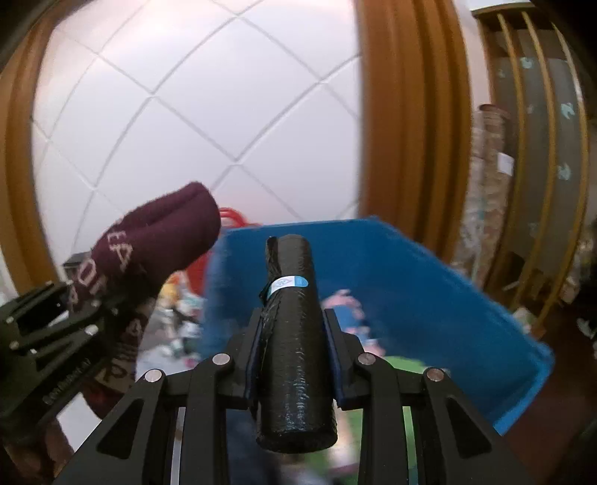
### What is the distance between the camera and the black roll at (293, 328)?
9.5 cm

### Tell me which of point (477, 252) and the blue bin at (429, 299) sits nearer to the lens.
the blue bin at (429, 299)

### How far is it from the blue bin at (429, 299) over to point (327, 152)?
57.7 cm

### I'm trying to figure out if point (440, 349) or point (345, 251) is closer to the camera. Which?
point (440, 349)

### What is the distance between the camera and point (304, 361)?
8.2 cm

